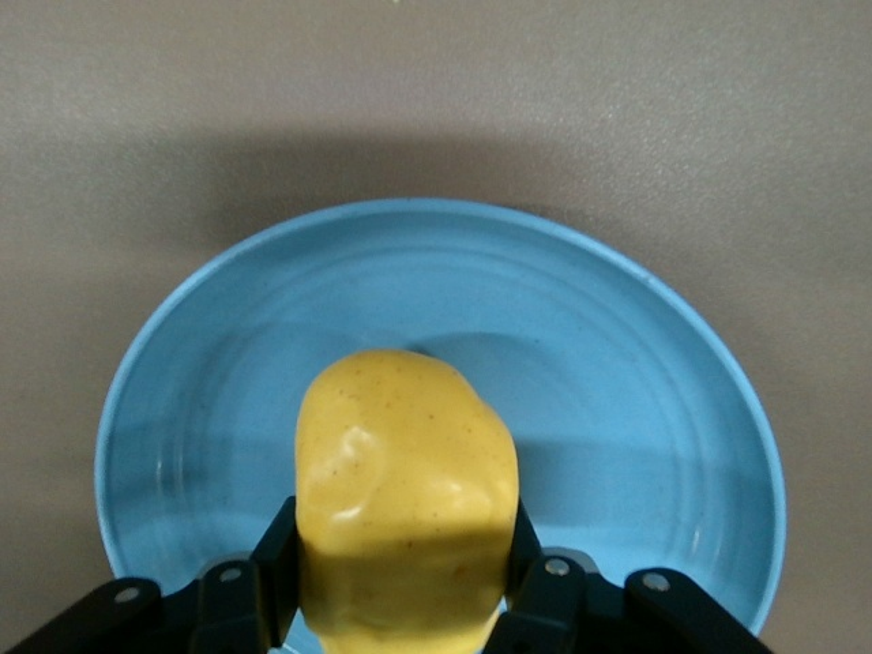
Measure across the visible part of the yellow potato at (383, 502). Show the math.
Actual size: about 4.9 cm
Endpoints: (297, 502), (517, 502)
Size in the image = 517 - 297 = 220 px
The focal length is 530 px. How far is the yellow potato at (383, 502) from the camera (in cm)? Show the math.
Distance = focal length * actual size / size in the image = 530 * 4.9 / 220 = 11.8 cm
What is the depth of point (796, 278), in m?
0.138
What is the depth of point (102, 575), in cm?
18.9
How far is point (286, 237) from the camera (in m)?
0.130
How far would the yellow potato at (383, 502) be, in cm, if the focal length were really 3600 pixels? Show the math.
Distance = focal length * actual size / size in the image = 3600 * 4.9 / 220 = 80.2 cm
